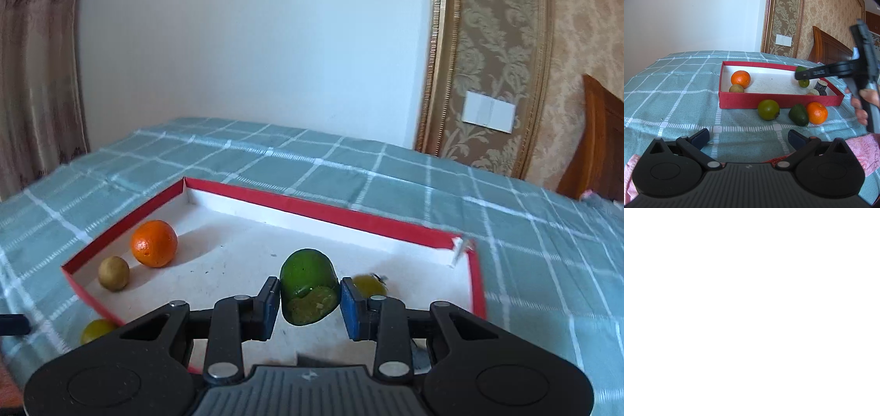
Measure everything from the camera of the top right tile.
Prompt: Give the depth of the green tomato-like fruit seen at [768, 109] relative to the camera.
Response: 7.0 inches

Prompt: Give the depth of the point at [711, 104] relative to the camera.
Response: 8.3 inches

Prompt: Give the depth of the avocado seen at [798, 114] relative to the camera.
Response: 7.1 inches

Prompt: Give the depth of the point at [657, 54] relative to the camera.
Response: 25.4 inches

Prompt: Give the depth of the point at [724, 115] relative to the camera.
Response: 7.6 inches

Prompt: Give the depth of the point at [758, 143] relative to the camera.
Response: 6.0 inches

